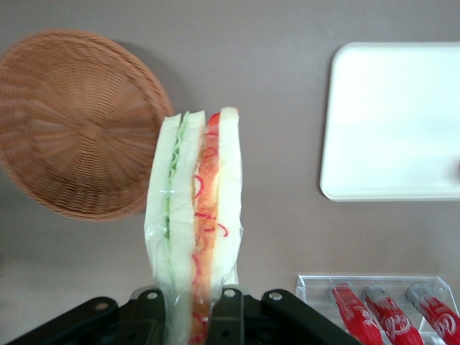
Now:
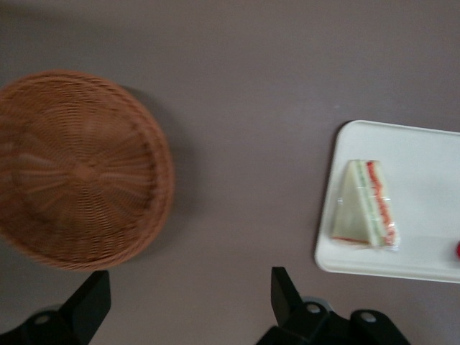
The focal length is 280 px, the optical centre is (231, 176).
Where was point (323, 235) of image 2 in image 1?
[325, 166]
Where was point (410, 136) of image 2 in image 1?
[408, 54]
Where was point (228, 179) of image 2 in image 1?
hidden
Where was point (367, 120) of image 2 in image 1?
[362, 43]
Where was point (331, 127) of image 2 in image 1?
[325, 55]
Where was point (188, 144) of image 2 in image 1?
[185, 90]
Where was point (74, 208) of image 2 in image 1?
[89, 165]
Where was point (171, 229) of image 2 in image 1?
hidden
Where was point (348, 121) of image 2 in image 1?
[343, 47]
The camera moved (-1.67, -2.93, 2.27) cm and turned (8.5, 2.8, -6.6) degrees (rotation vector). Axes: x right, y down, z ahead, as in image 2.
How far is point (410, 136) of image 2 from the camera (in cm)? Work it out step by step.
Same point in image 1: (408, 54)
Lens distortion: small
With the camera's turn undone = (408, 54) rotated by (-8.5, -2.8, 6.6) degrees = (392, 122)
Shift in x = 392 − 410 = -18 px
Pixels from centre = 392 − 231 = 161 px
Depth = (focal length × move right − pixels from centre × move ahead) / shift = (280 × (-1.67) − 161 × 2.27) / (-18) = (-467.6 − 365.47) / (-18) = -833.07 / (-18) = 46.3 cm
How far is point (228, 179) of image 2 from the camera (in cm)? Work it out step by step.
Same point in image 1: hidden, so can't triangulate
Estimated depth ≈ 46.2 cm
